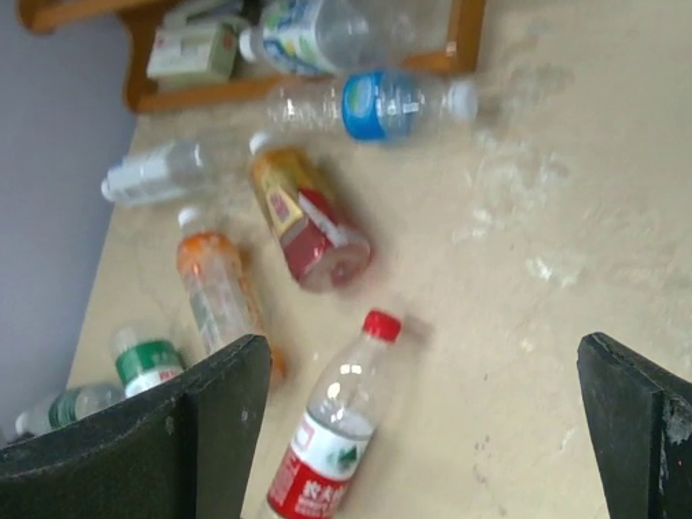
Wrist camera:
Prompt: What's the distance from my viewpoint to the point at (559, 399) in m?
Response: 0.436 meters.

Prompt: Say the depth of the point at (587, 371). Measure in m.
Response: 0.135 meters.

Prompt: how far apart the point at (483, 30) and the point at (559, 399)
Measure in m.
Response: 0.337 meters.

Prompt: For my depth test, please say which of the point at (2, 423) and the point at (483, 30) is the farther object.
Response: The point at (2, 423).

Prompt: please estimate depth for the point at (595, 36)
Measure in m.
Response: 0.470 meters.

